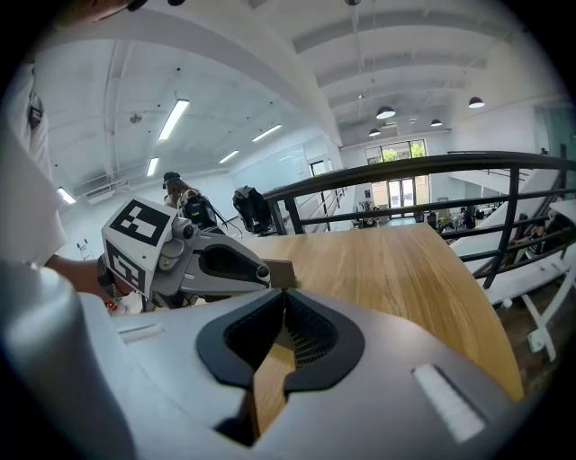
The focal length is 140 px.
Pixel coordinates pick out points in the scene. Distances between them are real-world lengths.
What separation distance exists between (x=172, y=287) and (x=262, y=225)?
7.585ft

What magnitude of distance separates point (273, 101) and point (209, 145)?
3.160 metres

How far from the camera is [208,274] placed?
137 mm

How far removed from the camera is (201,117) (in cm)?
279.2

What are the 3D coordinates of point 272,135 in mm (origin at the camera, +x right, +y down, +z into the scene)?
(-647, -3686, 4796)

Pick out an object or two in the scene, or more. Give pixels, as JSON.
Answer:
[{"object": "pen holder", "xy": [281, 271]}]

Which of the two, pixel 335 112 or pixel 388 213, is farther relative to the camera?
pixel 335 112

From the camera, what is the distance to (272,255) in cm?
60.0

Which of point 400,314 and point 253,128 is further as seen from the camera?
point 253,128

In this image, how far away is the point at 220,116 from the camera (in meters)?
3.136

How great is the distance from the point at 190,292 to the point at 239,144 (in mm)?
6647

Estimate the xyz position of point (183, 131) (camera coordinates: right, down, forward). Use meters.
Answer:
(-3.199, -2.926, 3.002)

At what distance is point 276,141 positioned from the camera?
16.088 ft

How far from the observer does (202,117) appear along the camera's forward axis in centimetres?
282.1

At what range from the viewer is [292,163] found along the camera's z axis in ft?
16.639

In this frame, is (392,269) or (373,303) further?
(392,269)

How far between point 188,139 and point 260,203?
4194 mm

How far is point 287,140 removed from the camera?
15.678 ft
